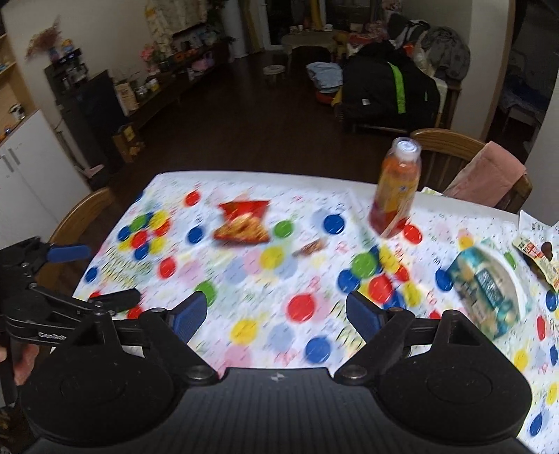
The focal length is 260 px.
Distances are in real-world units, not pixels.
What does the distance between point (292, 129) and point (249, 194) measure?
1667 millimetres

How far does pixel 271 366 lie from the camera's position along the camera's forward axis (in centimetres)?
34.8

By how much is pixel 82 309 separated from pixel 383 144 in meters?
2.030

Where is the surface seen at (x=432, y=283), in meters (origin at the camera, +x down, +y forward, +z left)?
(0.088, 0.389, -0.269)

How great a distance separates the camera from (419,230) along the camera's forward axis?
1.507 ft

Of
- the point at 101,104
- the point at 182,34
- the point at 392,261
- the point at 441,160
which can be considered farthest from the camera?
the point at 182,34

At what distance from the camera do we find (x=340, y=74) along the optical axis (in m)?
2.088

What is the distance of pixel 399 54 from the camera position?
1.355 m

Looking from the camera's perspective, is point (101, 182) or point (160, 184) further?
point (101, 182)

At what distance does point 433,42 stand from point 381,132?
898 mm

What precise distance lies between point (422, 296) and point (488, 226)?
265 mm

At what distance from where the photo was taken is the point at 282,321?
0.391 m

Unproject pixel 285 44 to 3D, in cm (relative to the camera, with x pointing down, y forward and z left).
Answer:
(-241.6, 272.1, -10.9)

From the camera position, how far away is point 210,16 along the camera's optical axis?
9.896 feet

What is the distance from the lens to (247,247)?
1.587ft

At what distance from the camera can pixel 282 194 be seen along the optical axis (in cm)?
55.7

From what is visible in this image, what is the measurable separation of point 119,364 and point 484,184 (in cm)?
89.9

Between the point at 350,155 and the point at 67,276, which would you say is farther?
the point at 350,155

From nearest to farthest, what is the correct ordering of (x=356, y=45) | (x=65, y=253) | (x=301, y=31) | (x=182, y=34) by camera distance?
(x=65, y=253) → (x=356, y=45) → (x=182, y=34) → (x=301, y=31)

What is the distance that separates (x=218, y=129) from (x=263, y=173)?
1.832 meters

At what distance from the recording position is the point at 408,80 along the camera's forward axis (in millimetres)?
1335

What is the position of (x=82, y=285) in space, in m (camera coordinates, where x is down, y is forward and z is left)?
(0.119, 0.466, 0.440)

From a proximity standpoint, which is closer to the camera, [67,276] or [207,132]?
[67,276]
